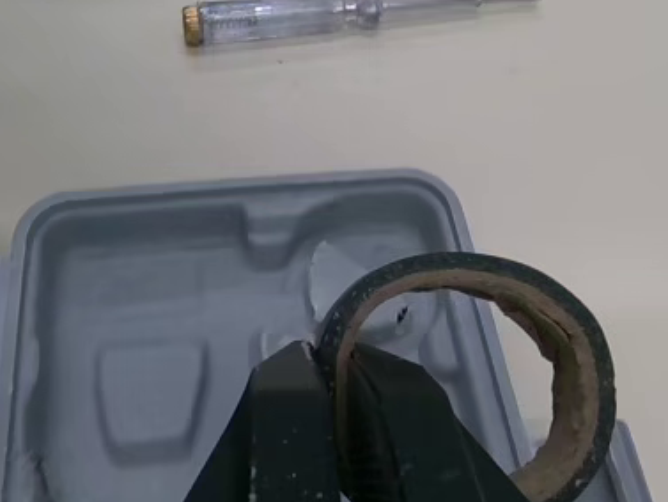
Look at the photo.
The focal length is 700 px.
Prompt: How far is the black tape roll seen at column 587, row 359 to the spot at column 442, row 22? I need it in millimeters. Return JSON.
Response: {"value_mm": 195}

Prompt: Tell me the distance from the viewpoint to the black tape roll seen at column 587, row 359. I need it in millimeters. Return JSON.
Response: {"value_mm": 90}

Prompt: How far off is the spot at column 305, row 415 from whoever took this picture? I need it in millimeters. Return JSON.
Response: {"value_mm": 71}

